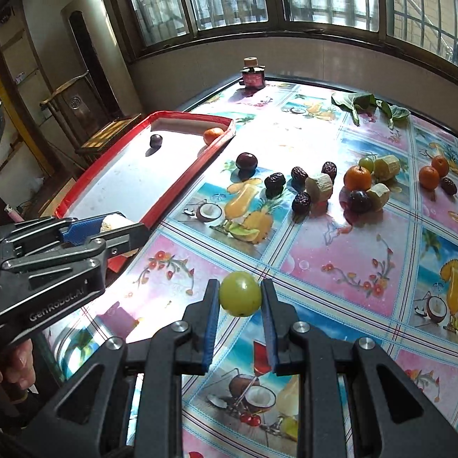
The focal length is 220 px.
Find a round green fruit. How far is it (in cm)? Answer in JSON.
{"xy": [240, 291], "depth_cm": 10.7}
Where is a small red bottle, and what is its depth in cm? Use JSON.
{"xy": [253, 73], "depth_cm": 44.1}
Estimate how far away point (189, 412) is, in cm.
13.2
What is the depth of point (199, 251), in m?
0.231
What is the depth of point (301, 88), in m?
0.449
